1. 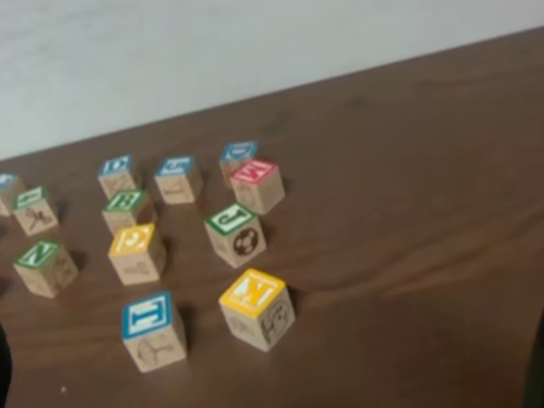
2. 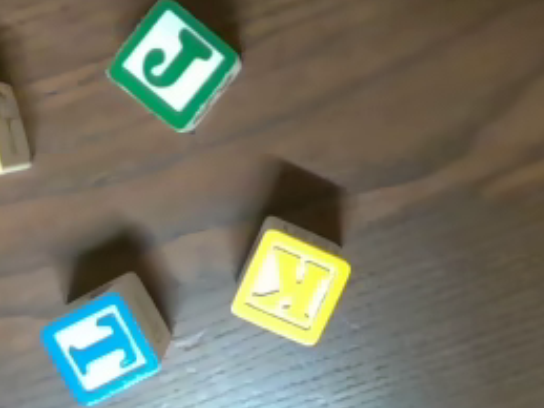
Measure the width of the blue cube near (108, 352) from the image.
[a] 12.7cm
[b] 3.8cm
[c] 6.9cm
[b] 3.8cm
